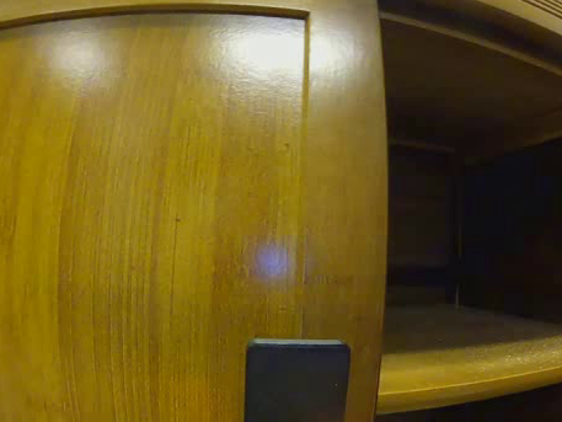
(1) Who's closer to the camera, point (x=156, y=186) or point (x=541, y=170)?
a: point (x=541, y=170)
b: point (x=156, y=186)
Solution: b
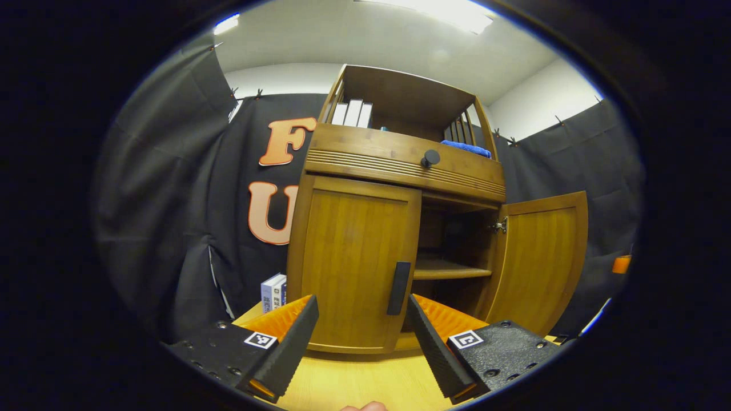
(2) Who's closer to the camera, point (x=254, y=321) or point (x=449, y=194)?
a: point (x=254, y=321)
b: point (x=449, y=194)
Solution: a
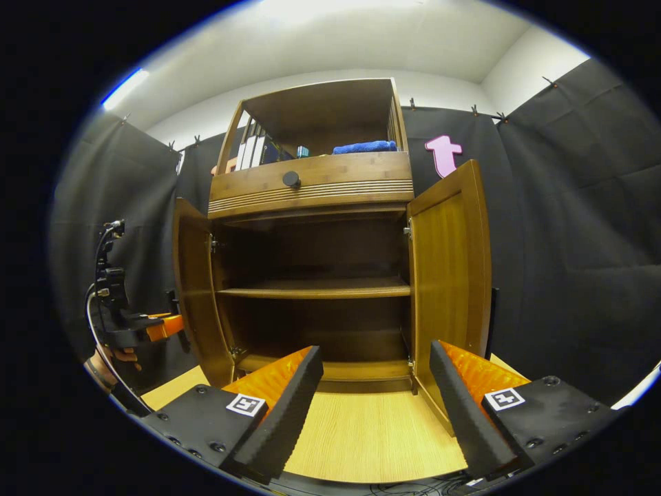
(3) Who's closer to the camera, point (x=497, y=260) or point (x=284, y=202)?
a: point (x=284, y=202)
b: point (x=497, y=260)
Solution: a
